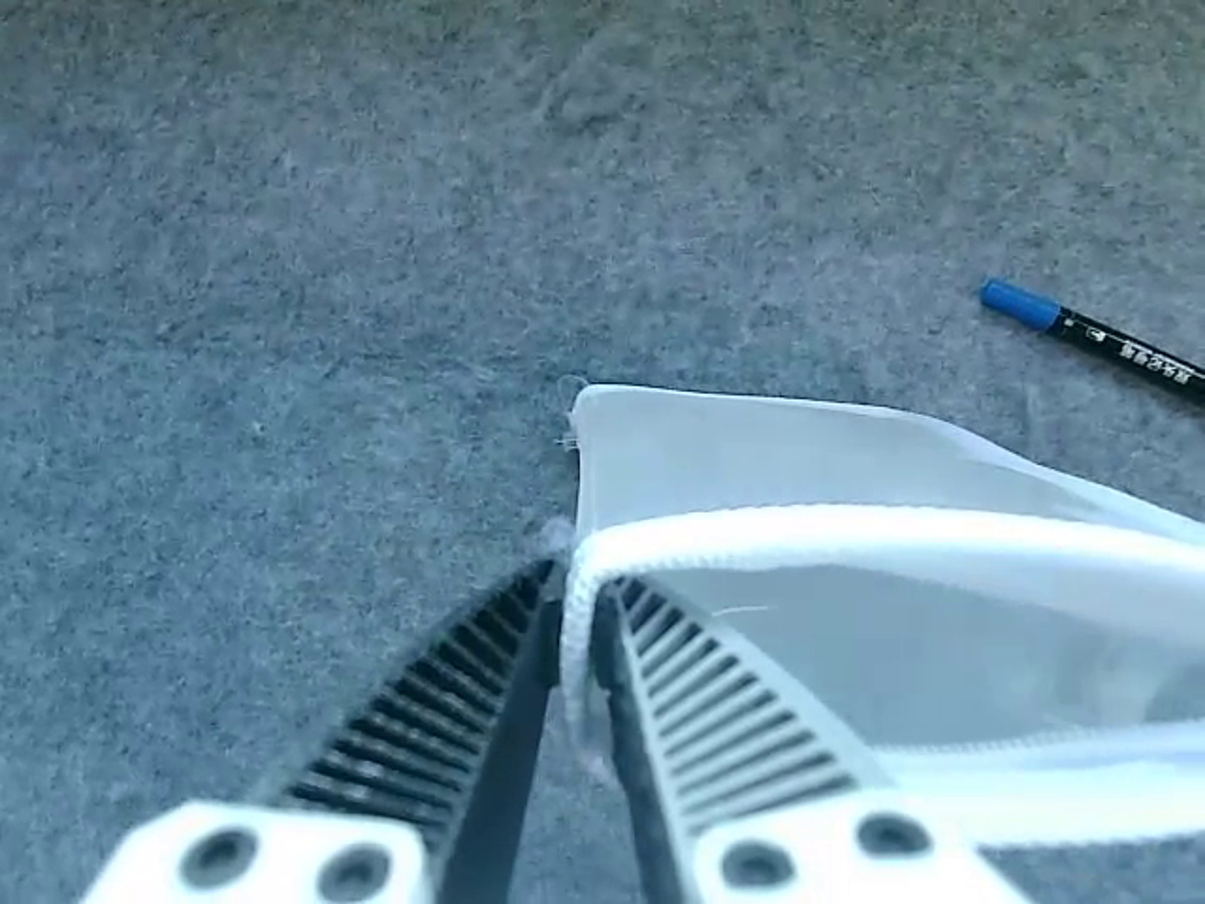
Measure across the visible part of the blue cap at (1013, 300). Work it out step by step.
Actual size ~ 2.6 cm
Opposite edges: (983, 286), (1054, 320)
Size in pixels = sqrt((1054 - 983)**2 + (320 - 286)**2) = 79 px
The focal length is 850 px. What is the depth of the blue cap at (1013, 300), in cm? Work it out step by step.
Depth = focal length * actual size / size in pixels = 850 * 2.6 / 79 = 28.0 cm
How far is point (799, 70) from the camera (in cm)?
33.1
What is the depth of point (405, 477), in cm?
30.3
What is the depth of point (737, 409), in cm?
29.7
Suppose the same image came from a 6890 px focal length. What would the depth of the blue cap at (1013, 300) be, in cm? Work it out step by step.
Depth = focal length * actual size / size in pixels = 6890 * 2.6 / 79 = 226.8 cm
